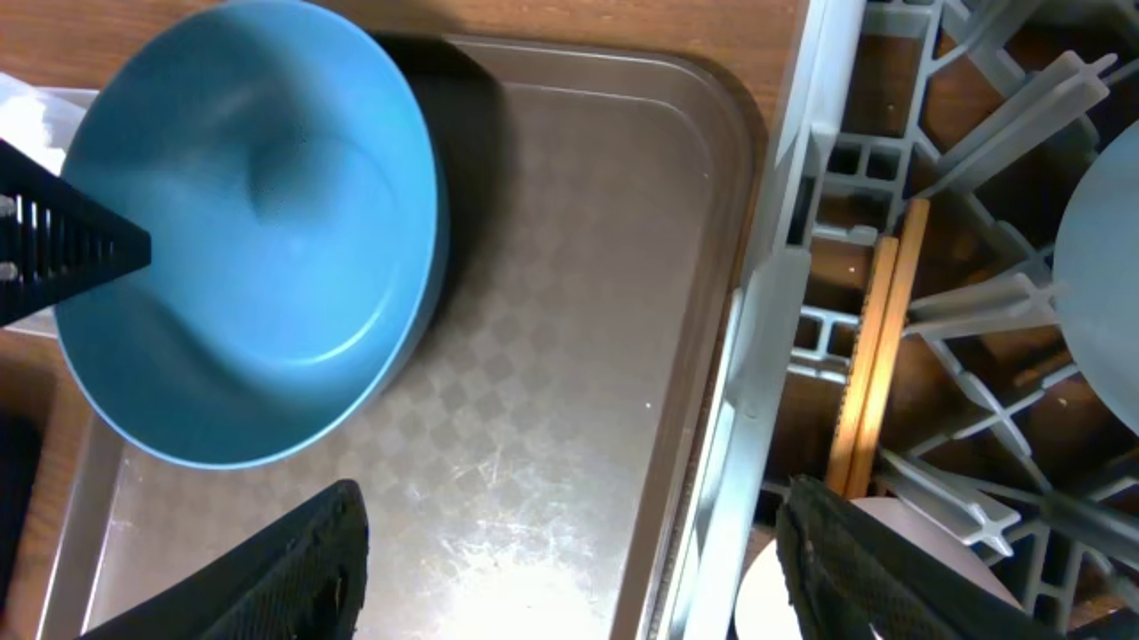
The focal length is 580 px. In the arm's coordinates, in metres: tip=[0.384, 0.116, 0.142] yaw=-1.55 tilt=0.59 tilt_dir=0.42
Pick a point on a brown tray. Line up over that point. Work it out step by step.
Brown tray: pixel (516, 450)
Where the gripper would land: (656, 441)
Offset right in the image ~ -0.060 m
Offset up in the image ~ -0.007 m
Image right, in the arm's axes = (cos(yaw), sin(yaw)) = (cos(-1.55), sin(-1.55)) = (0.021, -1.000)
Image up, in the arm's axes = (-sin(yaw), cos(yaw)) = (1.000, 0.021)
Move = offset right * image right + offset up * image up = -0.060 * (0.021, -1.000) + (-0.007) * (1.000, 0.021) = (-0.008, 0.060) m
Target = tip + move = (0.384, 0.116) + (-0.008, 0.060) = (0.376, 0.176) m
Length of the move = sqrt((-0.008)**2 + 0.060**2) = 0.061 m
Lined up before the move (within 0.02 m)? 0.061 >= 0.02, so no
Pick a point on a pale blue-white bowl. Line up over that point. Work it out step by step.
Pale blue-white bowl: pixel (251, 148)
Where the gripper would land: (656, 441)
Offset right in the image ~ -0.205 m
Offset up in the image ~ 0.143 m
Image right, in the arm's axes = (cos(yaw), sin(yaw)) = (cos(-1.55), sin(-1.55)) = (0.021, -1.000)
Image up, in the arm's axes = (-sin(yaw), cos(yaw)) = (1.000, 0.021)
Move = offset right * image right + offset up * image up = -0.205 * (0.021, -1.000) + 0.143 * (1.000, 0.021) = (0.139, 0.208) m
Target = tip + move = (0.384, 0.116) + (0.139, 0.208) = (0.523, 0.324) m
Length of the move = sqrt(0.139**2 + 0.208**2) = 0.250 m
Lined up before the move (within 0.02 m)? 0.250 >= 0.02, so no
